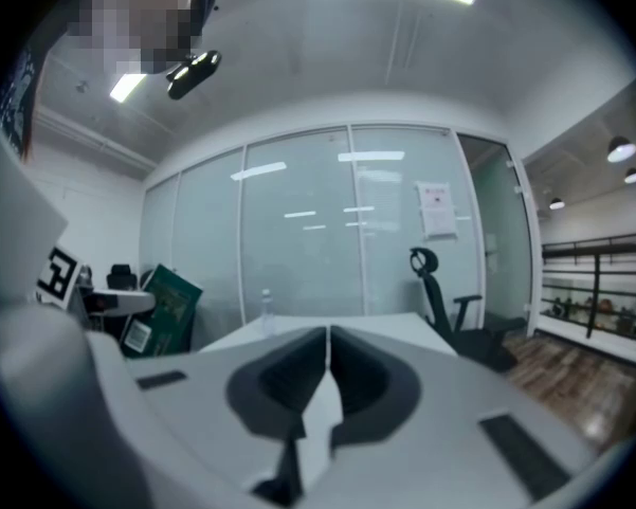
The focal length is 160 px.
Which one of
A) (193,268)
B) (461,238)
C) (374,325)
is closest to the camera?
(374,325)

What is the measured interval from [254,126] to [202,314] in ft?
7.183

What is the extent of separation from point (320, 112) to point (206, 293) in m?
2.234

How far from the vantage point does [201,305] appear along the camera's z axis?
4.851ft

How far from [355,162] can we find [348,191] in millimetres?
283

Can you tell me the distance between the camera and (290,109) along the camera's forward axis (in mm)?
1385

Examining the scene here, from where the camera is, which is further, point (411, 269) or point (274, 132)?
point (274, 132)

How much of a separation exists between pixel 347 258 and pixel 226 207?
127.6cm

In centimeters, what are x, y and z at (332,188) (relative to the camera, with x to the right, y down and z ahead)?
(12.1, -54.9, 125.6)

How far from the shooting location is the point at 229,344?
62.8cm

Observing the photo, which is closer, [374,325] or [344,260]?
[374,325]

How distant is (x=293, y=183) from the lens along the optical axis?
1323mm

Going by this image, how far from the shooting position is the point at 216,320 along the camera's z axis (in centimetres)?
143.4

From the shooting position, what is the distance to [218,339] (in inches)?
56.19

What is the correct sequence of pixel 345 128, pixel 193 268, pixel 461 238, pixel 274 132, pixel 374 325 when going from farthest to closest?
pixel 193 268
pixel 274 132
pixel 345 128
pixel 461 238
pixel 374 325

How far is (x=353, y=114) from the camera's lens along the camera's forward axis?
1252 mm

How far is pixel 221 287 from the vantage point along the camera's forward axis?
142.6 cm

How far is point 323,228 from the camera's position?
4.130 ft

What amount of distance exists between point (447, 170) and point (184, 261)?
9.454ft

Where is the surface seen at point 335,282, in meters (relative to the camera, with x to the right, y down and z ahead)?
(0.140, 0.217, 1.224)

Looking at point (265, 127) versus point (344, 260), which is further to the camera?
point (265, 127)

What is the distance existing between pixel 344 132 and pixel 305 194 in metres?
0.729

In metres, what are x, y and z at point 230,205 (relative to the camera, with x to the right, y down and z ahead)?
(-0.883, -0.481, 1.443)
